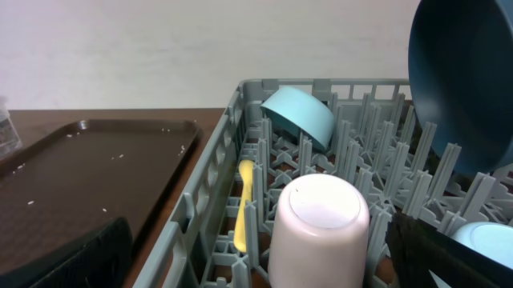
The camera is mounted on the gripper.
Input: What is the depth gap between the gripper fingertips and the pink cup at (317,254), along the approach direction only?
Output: 0.044 m from the fingertips.
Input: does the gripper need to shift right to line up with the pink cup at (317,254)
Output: yes
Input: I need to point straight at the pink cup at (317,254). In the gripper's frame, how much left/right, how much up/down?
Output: The alignment correction needed for the pink cup at (317,254) in the gripper frame is 0.039 m to the right and 0.057 m down.
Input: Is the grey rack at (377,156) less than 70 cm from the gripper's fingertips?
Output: yes
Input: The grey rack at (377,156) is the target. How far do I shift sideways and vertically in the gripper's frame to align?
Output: It's 0.175 m to the right and 0.101 m down in the gripper's frame.
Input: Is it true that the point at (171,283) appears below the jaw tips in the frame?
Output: Yes.
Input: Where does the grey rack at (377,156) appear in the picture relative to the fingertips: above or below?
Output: The grey rack at (377,156) appears above the fingertips in the picture.
